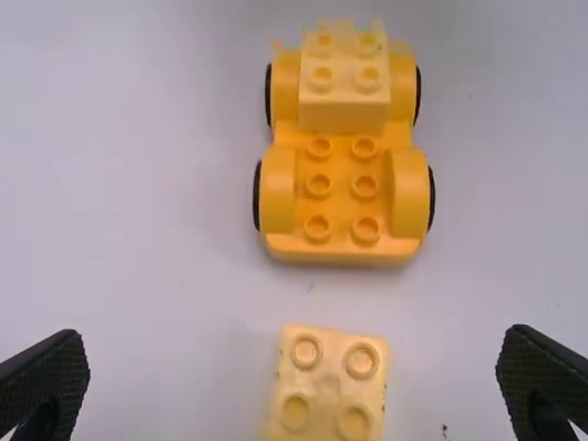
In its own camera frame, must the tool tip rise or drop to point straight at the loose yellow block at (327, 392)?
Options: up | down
down
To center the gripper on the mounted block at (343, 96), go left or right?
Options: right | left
right
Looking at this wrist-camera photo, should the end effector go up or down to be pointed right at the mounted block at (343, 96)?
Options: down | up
up
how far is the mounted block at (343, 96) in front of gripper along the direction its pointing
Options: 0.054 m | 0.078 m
0.078 m
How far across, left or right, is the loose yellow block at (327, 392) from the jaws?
right: 0.009 m
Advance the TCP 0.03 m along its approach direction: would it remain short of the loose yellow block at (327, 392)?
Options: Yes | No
No
